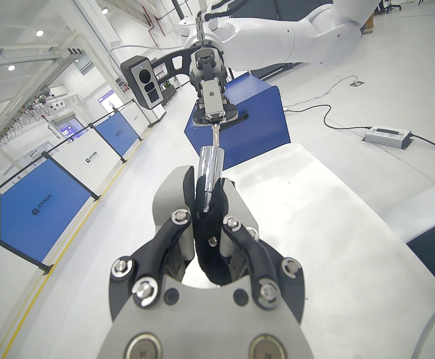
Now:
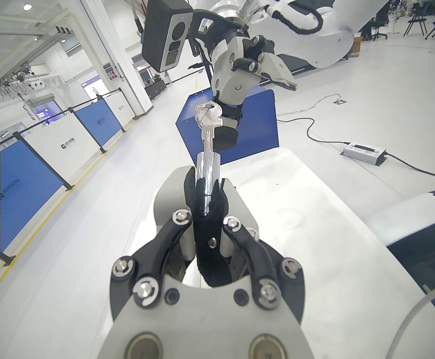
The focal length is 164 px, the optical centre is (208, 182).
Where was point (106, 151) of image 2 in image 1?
[127, 161]
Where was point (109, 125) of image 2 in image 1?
[127, 136]
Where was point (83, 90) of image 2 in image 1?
[100, 105]
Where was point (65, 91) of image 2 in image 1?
[84, 108]
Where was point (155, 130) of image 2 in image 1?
[169, 135]
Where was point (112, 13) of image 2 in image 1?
[118, 26]
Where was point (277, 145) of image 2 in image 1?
[289, 141]
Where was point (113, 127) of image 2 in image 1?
[131, 137]
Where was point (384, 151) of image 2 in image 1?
[410, 132]
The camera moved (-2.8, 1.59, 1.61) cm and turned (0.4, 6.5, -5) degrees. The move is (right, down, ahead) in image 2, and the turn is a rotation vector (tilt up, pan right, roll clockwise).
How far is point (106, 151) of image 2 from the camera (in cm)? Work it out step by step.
In image 1: (127, 161)
Lens distortion: small
Corrected for the turn = (127, 161) rotated by (-0.4, -6.5, 5) degrees = (105, 153)
Disparity in y = 153 − 151 = 2 px, too small to triangulate
Depth by eye ≈ 406.9 cm
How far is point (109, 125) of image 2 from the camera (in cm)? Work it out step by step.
In image 1: (127, 136)
Lens distortion: small
Corrected for the turn = (127, 136) rotated by (-0.4, -6.5, 5) degrees = (107, 126)
Disparity in x = 107 − 109 = -2 px, too small to triangulate
Depth by eye ≈ 448.1 cm
